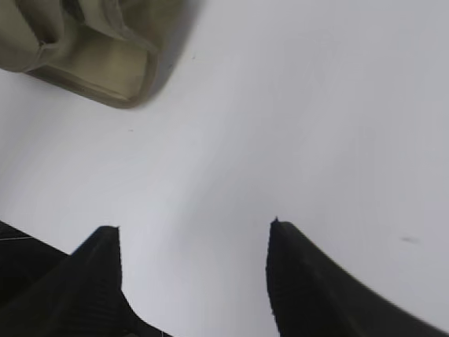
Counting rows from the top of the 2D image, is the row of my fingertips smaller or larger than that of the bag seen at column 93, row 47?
The row number is larger for the fingertips.
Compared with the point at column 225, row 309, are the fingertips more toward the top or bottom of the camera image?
The fingertips are closer to the top edge than the point at column 225, row 309.
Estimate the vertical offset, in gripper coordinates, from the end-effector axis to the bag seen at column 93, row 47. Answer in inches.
Move the gripper 1.2 in up.
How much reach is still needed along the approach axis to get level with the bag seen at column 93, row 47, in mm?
Around 279 mm forward.
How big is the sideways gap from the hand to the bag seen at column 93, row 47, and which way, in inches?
Around 3.5 in to the left.
